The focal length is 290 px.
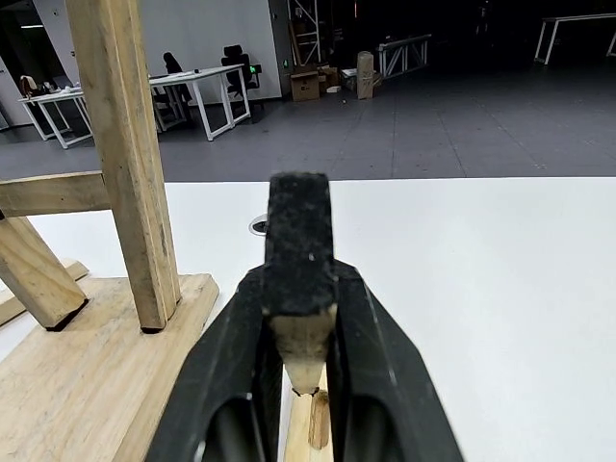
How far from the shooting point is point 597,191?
342 mm

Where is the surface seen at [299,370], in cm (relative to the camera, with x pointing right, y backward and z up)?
(-0.1, -8.5, -3.5)

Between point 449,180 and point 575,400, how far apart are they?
306 millimetres

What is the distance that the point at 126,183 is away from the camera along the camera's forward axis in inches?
6.45

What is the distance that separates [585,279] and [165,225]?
13.19 inches

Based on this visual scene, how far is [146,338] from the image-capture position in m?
0.217

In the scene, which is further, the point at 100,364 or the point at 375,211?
the point at 375,211

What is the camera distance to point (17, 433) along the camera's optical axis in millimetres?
169

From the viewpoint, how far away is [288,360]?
7.8cm

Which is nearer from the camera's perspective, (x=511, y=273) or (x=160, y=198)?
(x=160, y=198)

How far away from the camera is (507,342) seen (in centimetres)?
20.8

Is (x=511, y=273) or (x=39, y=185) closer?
(x=39, y=185)

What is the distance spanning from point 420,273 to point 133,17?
271 millimetres

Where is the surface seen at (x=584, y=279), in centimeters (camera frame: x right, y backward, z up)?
(23.4, -24.3, -2.5)

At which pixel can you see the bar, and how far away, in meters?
(299, 261), 0.061 meters

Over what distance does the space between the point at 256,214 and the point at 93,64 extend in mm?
276

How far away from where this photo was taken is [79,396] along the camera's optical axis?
186 mm

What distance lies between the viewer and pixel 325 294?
0.058 metres
